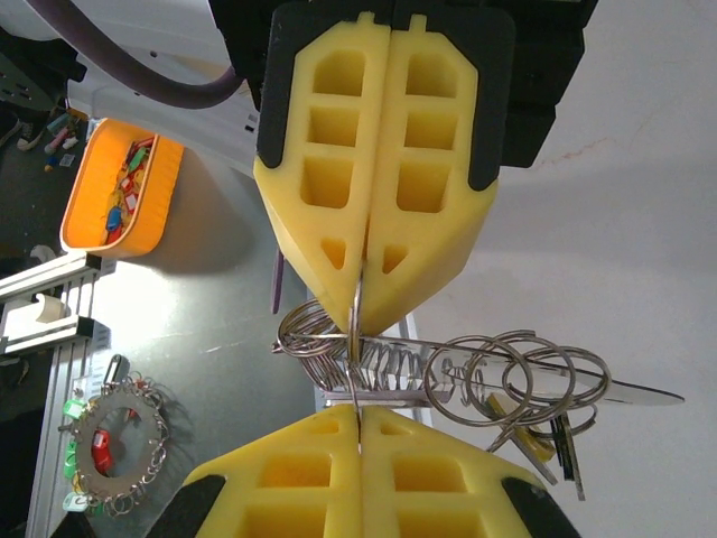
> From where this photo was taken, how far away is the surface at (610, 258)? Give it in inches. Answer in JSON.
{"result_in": 16.5}
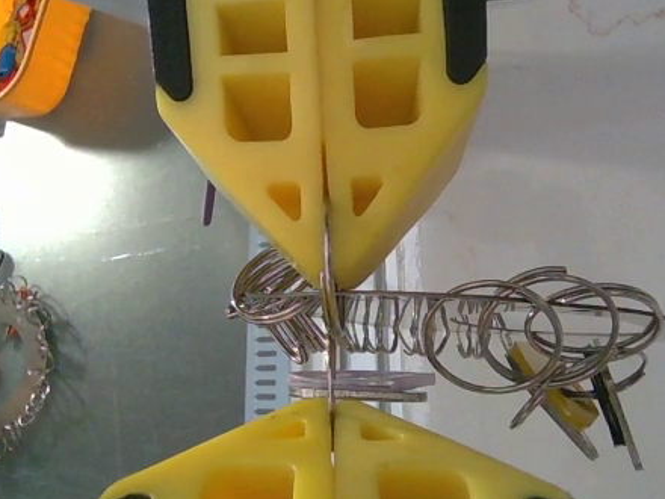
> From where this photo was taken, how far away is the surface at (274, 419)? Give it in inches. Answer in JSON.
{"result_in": 3.3}
